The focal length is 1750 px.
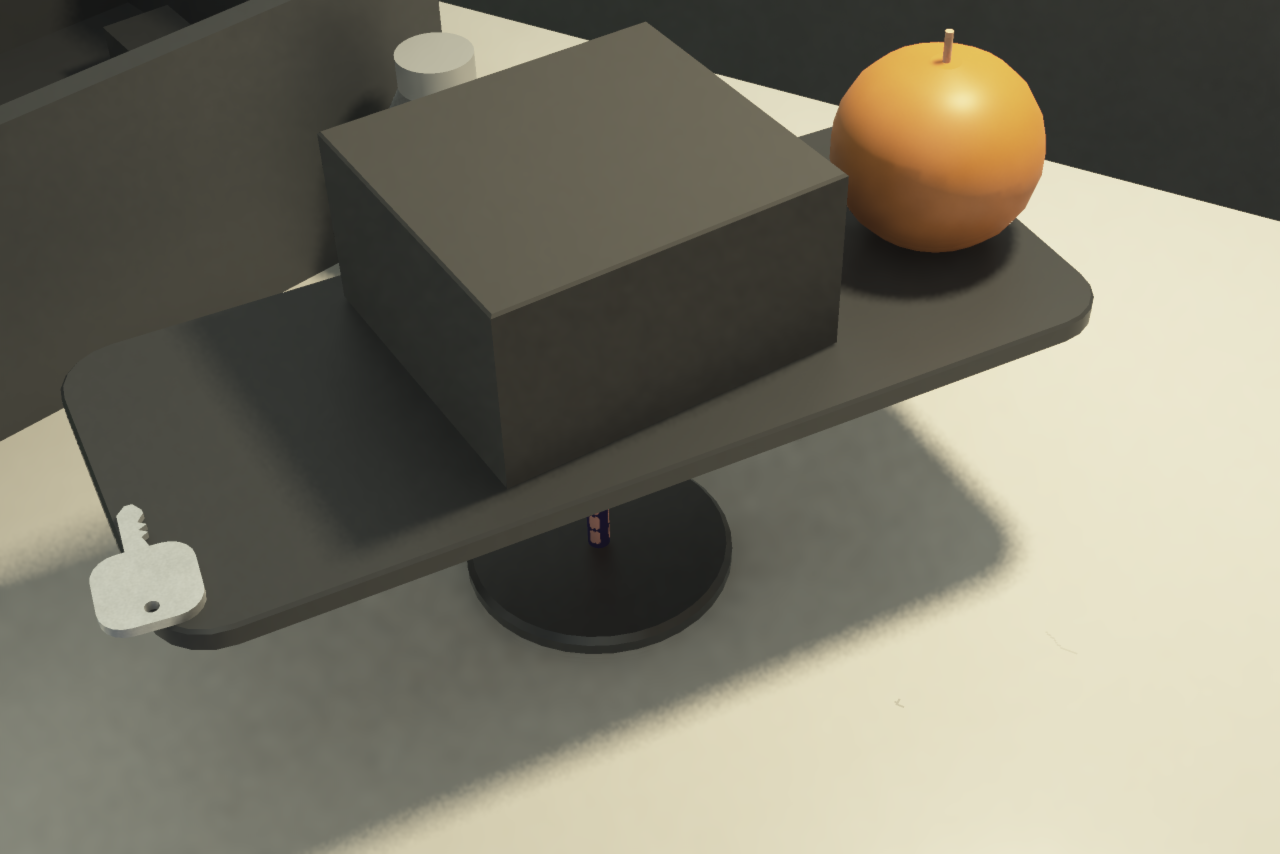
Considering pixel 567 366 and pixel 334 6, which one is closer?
pixel 567 366

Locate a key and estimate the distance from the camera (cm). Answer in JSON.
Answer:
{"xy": [145, 582], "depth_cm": 45.1}

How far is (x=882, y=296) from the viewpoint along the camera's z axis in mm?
538

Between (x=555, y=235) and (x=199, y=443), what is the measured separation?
0.396 ft

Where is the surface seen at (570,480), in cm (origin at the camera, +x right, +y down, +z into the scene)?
(-1.9, 1.5, 48.0)

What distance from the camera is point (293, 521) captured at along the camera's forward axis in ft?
1.544

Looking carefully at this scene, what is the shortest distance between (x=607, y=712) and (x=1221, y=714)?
189mm

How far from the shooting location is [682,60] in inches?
20.74

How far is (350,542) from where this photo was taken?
464 millimetres

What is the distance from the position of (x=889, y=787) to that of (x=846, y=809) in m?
0.015

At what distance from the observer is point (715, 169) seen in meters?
0.483

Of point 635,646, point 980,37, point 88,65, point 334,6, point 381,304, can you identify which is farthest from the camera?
point 980,37

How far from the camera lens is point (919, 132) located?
51.3 cm

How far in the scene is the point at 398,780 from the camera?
20.71 inches

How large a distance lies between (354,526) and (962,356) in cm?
18.4

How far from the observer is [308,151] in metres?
0.679

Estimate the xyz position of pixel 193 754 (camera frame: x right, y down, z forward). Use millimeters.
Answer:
(-137, 100, 535)
